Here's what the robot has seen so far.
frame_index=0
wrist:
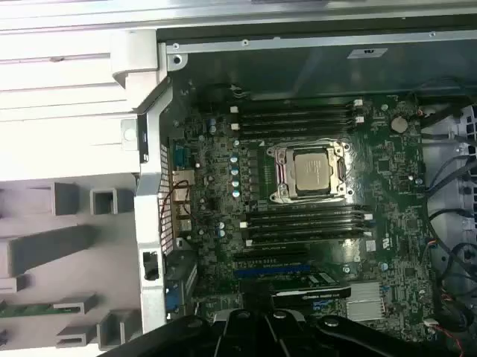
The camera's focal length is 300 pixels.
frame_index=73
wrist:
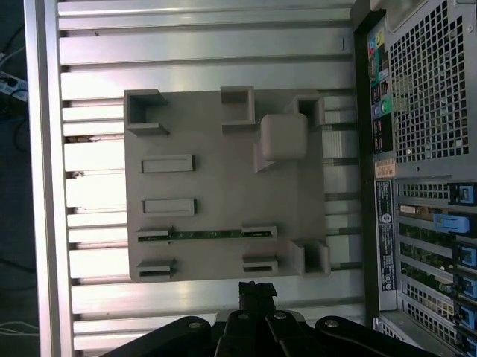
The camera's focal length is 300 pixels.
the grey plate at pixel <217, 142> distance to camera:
322 millimetres
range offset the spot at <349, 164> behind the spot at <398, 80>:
68 millimetres
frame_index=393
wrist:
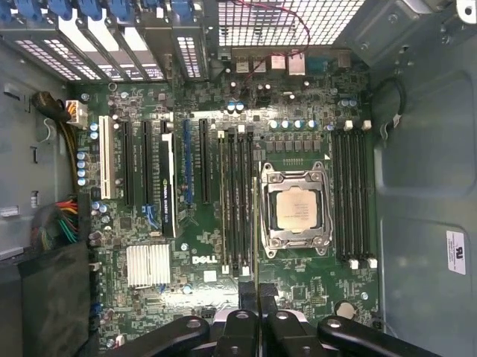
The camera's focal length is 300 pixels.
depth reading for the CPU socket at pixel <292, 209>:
315 millimetres
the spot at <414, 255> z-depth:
264 millimetres
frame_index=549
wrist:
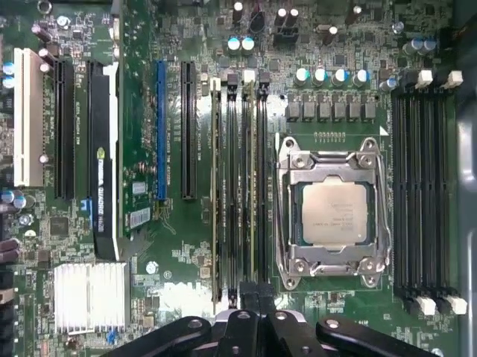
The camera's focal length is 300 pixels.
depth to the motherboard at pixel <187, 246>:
198 millimetres
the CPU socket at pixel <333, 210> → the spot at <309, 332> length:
108 millimetres
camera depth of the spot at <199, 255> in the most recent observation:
198 millimetres
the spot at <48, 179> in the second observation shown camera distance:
327 millimetres
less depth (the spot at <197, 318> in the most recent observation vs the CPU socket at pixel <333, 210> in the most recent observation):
the spot at <197, 318> in the most recent observation
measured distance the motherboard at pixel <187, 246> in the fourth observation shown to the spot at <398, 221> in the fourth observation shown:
144 millimetres
